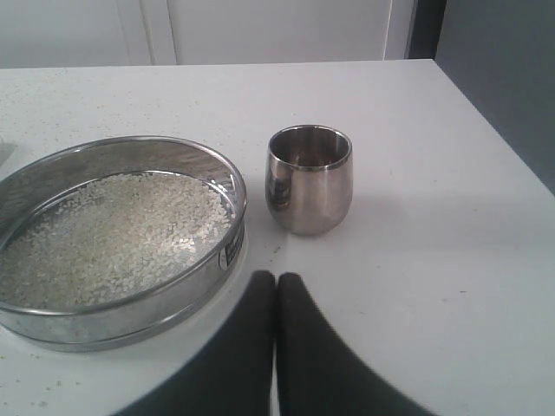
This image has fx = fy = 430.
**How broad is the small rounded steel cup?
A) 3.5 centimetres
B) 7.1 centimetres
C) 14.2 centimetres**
B

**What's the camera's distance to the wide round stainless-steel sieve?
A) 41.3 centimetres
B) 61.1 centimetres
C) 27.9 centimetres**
C

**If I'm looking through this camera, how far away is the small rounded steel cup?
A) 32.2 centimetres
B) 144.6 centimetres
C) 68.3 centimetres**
A

